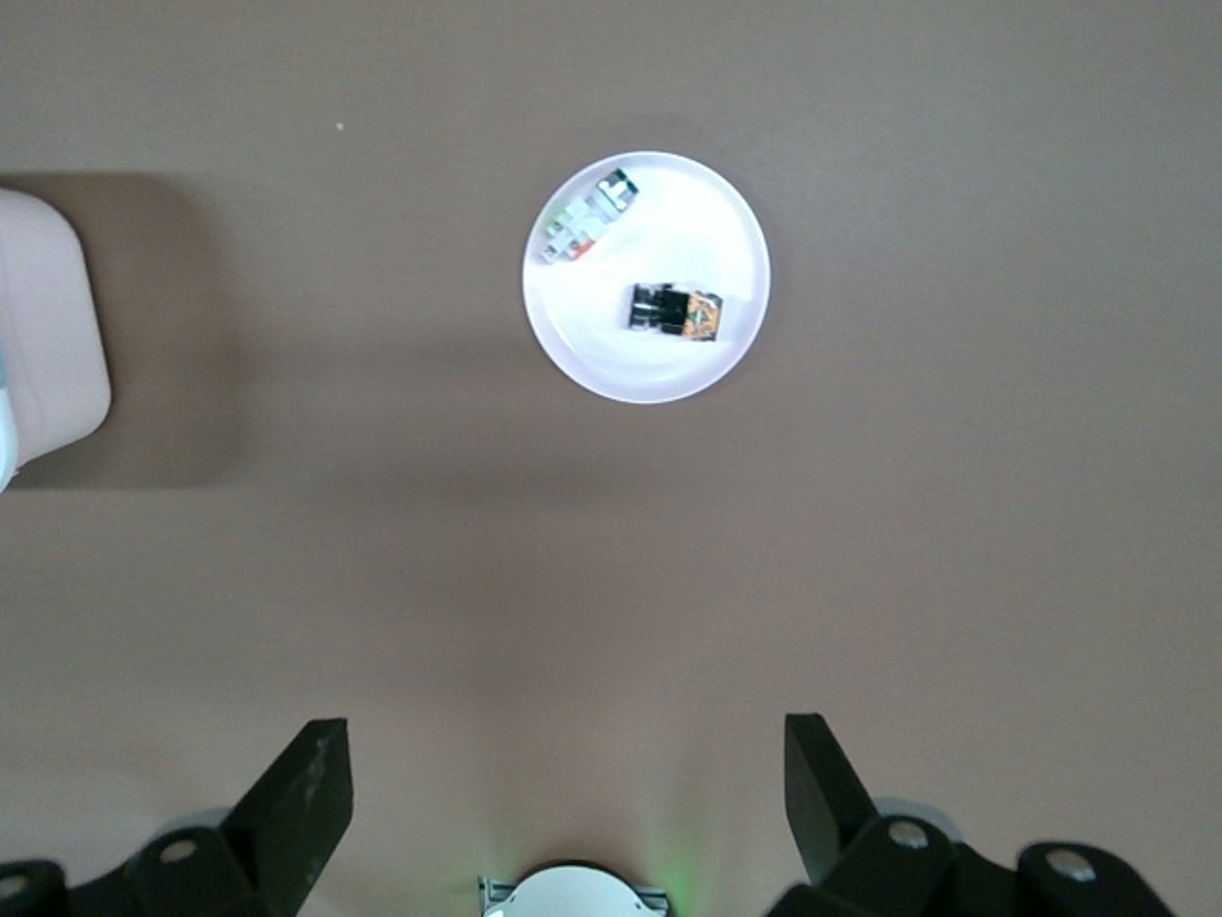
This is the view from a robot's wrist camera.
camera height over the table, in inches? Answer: 23.0 in
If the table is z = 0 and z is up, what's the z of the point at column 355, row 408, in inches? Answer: 0.0 in
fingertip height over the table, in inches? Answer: 17.5 in
